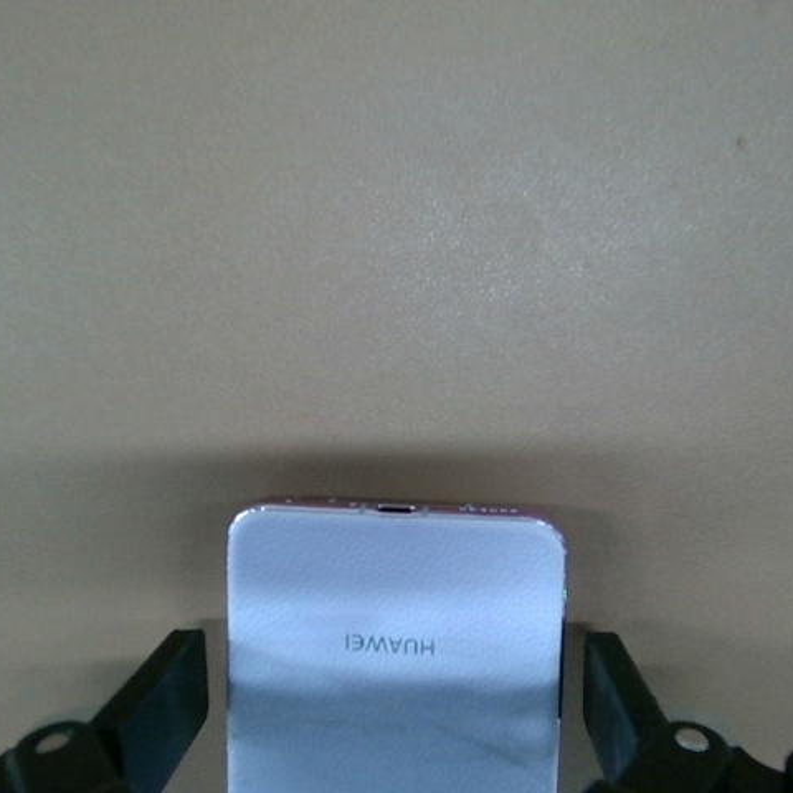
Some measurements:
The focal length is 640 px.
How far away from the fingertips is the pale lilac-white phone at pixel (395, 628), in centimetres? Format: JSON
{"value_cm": 3.3}
